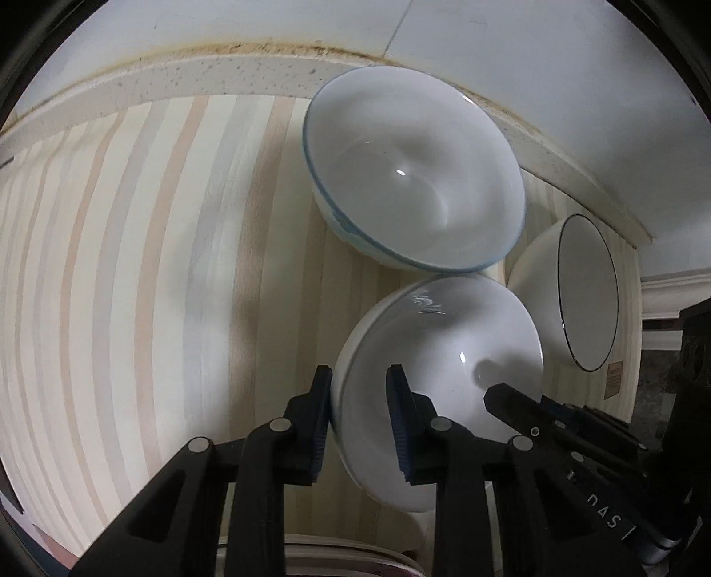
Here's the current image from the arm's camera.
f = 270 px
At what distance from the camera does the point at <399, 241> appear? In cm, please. 17.5 centimeters
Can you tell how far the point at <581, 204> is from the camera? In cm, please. 26.5 centimeters
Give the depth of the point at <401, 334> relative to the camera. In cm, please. 14.6 centimeters
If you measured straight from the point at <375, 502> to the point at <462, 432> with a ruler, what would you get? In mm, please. 142 millimeters
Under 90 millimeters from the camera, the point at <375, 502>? No
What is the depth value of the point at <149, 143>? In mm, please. 131 millimeters
